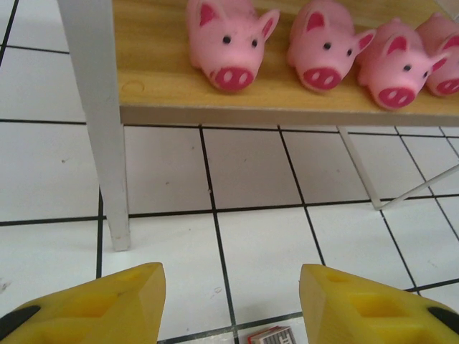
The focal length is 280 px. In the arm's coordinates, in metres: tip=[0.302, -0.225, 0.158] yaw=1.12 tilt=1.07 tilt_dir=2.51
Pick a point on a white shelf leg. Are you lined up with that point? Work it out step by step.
White shelf leg: pixel (87, 19)
Going straight down, the gripper lands at: (170, 321)
Offset right in the image ≈ -0.054 m
Offset up in the image ≈ 0.046 m
Image right, in the arm's axes = (cos(yaw), sin(yaw)) = (cos(1.12), sin(1.12)) = (0.436, 0.900)
Image up, in the arm's axes = (-sin(yaw), cos(yaw)) = (-0.900, 0.436)
Move = offset right × image right + offset up × image up = -0.054 × (0.436, 0.900) + 0.046 × (-0.900, 0.436) = (-0.065, -0.029) m
Goal = tip + move = (0.302, -0.225) + (-0.065, -0.029) = (0.237, -0.254) m
Length of the move = √((-0.065)² + (-0.029)²) = 0.071 m
Lined up (within 0.02 m)? 0.071 ≥ 0.02, so no
